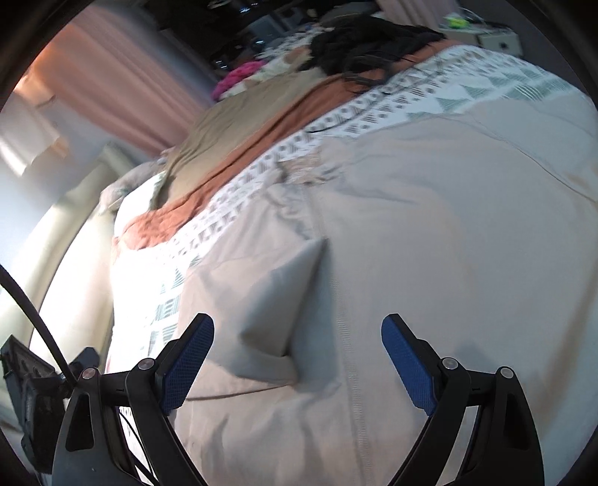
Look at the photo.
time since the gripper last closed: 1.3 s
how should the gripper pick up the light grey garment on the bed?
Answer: pinch a raised fold of the fabric gently and lift it slowly so it doesn't snag.
Seen from the camera, which is farther off, the folded sleeve at (276,299) or point (385,185)?
Answer: point (385,185)
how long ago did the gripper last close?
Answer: it last closed 1.3 s ago.
Tell me if point (151,100) is nearer to the camera than 0.5 metres. (yes/no)
Answer: no
Compute the depth of the spot at (448,224) in camera coordinates. (in m) Roughly is fine.
Answer: 0.21 metres
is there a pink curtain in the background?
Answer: yes, there is.
For the log: distance between the spot at (448,224) and the folded sleeve at (276,299)? (in m) Roughly is fine.
Answer: 0.19 metres
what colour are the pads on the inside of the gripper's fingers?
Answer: the pads are dark blue.
